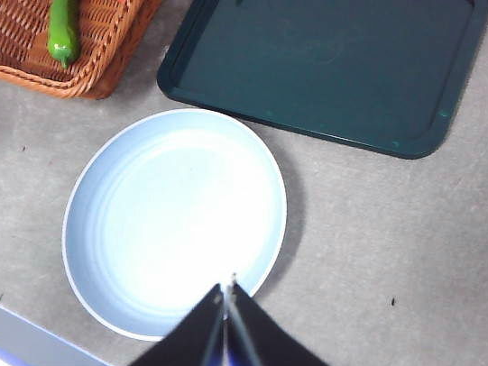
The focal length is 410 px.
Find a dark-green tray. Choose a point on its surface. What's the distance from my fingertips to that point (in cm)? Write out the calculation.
Where the fingertips would meet: pixel (229, 312), depth ≈ 12.3 cm
Dark-green tray: pixel (328, 68), depth ≈ 35.3 cm
Forward = object depth - fingertip depth = 35.3 - 12.3 = 23.0 cm
Right of the fingertips ≈ 8.7 cm
Down from the fingertips ≈ -15.7 cm
Total distance = √(forward² + right² + down²) = √(23.0² + 8.7² + (-15.7)²) = 29.2 cm
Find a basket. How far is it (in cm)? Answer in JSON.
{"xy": [100, 45], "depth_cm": 35.6}
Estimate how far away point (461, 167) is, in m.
0.302
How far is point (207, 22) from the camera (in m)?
0.409
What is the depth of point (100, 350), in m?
0.344
